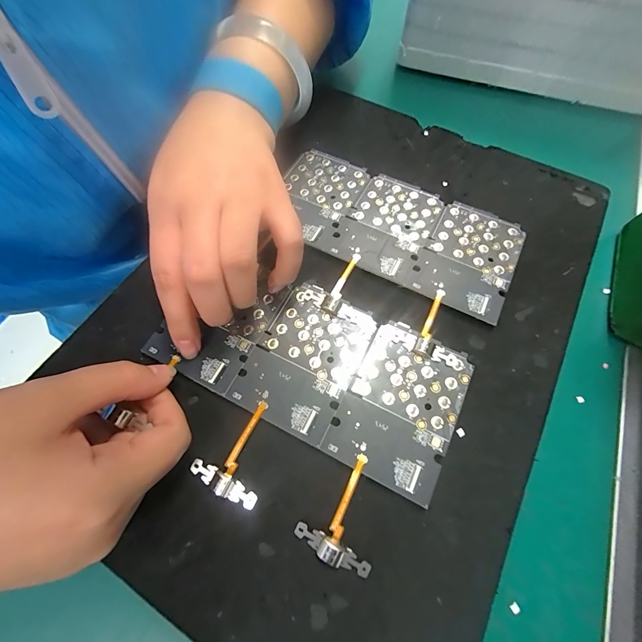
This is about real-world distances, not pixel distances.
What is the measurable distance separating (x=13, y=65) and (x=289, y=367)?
0.160 metres

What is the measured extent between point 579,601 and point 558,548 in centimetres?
2.0

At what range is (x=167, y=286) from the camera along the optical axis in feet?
0.506

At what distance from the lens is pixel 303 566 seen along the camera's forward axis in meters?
0.140

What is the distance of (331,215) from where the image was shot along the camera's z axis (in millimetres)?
219

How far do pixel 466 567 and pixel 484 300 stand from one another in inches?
5.26

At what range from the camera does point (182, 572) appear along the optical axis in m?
0.141

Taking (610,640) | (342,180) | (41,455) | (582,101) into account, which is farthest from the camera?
(582,101)

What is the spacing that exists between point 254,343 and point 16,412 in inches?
3.91

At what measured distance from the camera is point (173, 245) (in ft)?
0.497

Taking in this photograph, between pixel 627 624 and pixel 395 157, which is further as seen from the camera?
pixel 395 157

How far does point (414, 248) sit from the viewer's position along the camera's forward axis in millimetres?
207

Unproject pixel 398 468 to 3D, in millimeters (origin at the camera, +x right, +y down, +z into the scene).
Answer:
(37, 70, 152)

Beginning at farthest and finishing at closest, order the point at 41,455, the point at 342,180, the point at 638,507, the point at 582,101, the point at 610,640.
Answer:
the point at 582,101
the point at 342,180
the point at 638,507
the point at 610,640
the point at 41,455

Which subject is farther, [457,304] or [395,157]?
[395,157]

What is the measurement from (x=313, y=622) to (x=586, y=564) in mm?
126

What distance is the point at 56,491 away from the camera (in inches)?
4.06

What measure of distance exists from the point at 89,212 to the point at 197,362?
0.347ft

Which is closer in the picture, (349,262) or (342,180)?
(349,262)

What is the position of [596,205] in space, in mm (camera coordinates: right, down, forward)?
(197, -82, 229)

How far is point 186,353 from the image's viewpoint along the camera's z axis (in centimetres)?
17.3

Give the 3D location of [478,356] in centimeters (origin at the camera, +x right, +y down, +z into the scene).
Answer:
(8.9, 2.0, 18.0)

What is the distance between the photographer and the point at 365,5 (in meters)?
0.222
